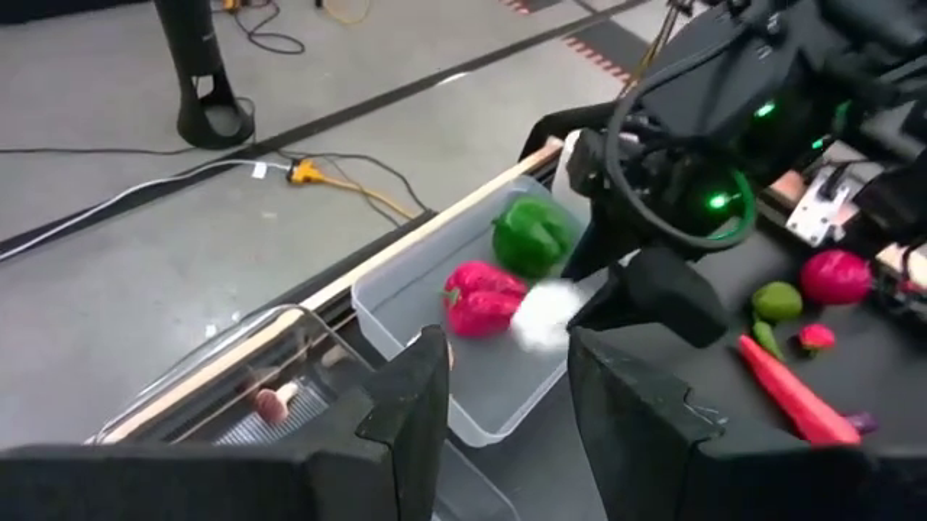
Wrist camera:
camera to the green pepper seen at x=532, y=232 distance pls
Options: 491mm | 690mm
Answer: 491mm
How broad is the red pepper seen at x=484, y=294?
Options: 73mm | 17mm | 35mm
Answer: 73mm
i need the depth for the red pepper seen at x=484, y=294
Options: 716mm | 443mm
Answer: 443mm
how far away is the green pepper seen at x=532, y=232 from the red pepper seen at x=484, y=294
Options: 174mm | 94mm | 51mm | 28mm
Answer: 94mm
